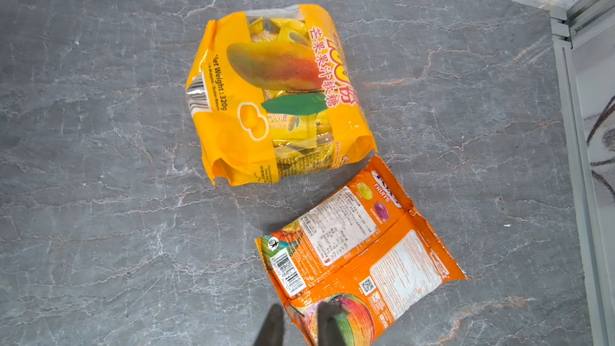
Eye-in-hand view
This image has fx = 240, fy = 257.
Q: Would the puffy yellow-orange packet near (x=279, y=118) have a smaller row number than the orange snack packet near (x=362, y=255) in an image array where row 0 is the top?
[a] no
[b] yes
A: b
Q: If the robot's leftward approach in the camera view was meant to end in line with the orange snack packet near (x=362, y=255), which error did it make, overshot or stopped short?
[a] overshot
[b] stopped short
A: a
